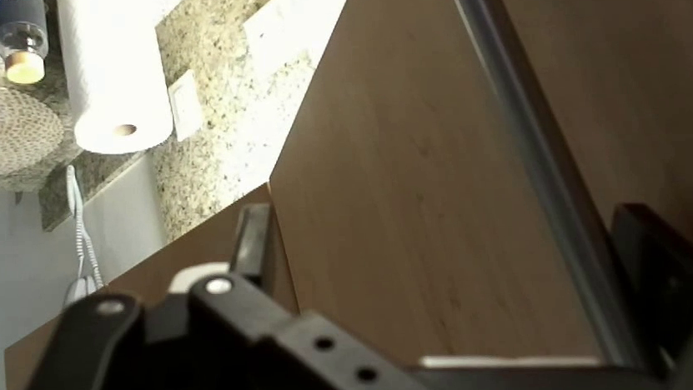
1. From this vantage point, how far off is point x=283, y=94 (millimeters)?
Somewhere near 953 millimeters.
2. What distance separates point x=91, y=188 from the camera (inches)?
It's 53.8 inches away.
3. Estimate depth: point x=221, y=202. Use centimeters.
Depth: 103.3 centimeters.
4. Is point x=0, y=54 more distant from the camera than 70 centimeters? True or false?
True.
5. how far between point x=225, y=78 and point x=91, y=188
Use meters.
Roughly 0.510 meters.
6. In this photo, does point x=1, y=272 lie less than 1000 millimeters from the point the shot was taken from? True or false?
False.
